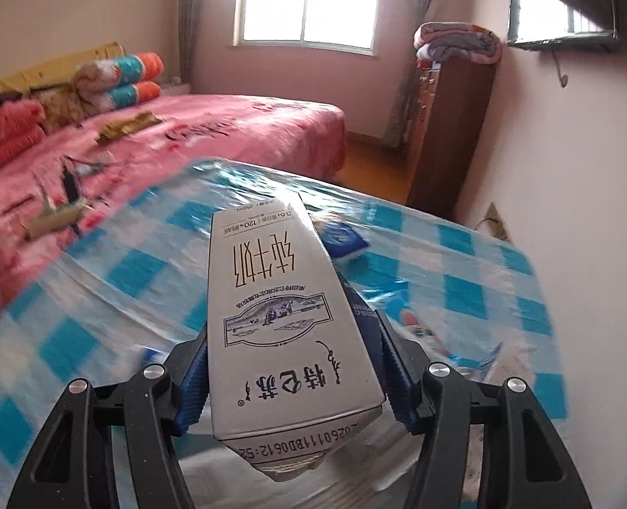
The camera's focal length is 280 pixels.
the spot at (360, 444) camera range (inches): 5
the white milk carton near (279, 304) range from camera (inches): 4
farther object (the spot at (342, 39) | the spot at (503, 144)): spot at (342, 39)
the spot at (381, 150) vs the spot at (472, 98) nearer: spot at (472, 98)
